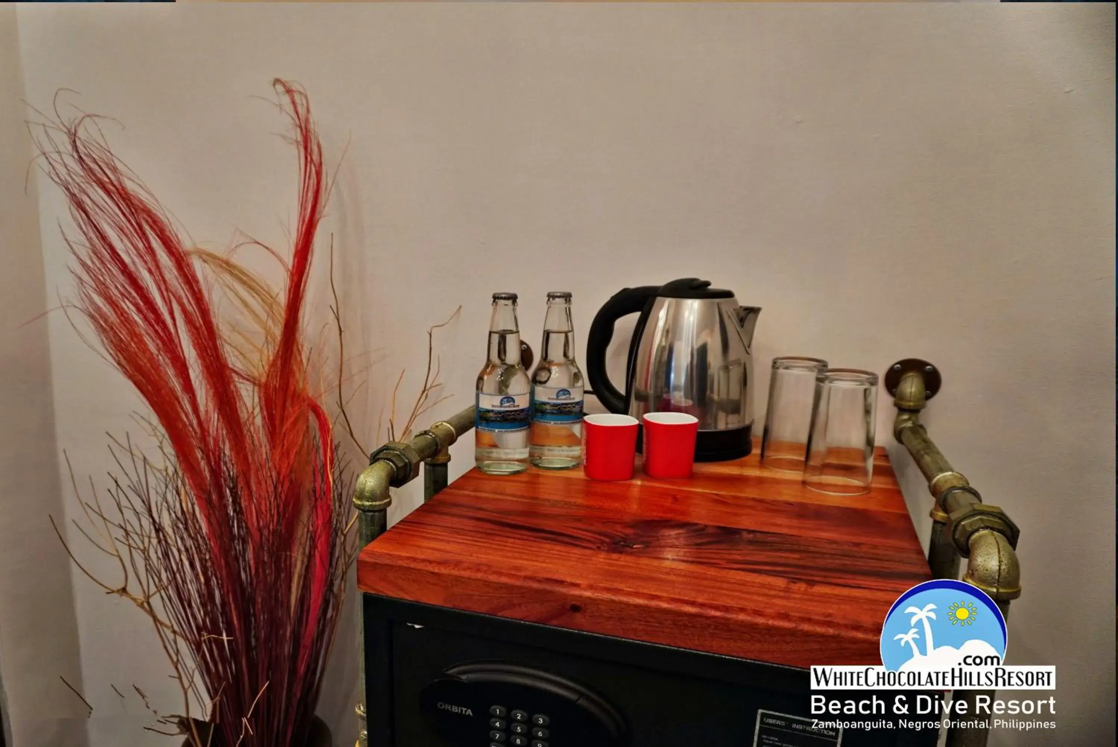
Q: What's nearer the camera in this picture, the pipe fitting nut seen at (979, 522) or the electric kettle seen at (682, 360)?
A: pipe fitting nut
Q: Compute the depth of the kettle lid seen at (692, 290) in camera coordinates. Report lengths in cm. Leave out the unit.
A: 114.9
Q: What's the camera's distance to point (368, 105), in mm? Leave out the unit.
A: 1388
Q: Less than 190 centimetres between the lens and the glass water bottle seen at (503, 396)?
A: yes
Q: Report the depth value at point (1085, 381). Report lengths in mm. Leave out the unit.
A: 1193
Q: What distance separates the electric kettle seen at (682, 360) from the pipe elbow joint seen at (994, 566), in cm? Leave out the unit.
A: 43.9
